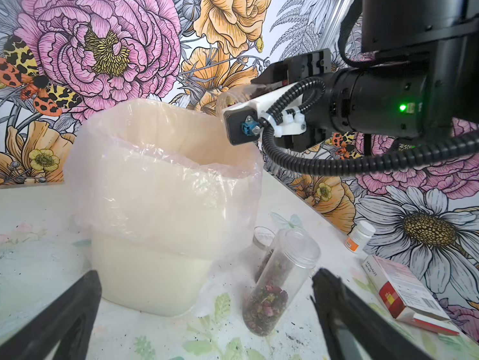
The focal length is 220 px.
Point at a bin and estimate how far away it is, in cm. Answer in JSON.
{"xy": [162, 187], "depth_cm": 21.9}
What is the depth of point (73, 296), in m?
0.07
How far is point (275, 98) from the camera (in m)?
0.22
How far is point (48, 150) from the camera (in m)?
0.52
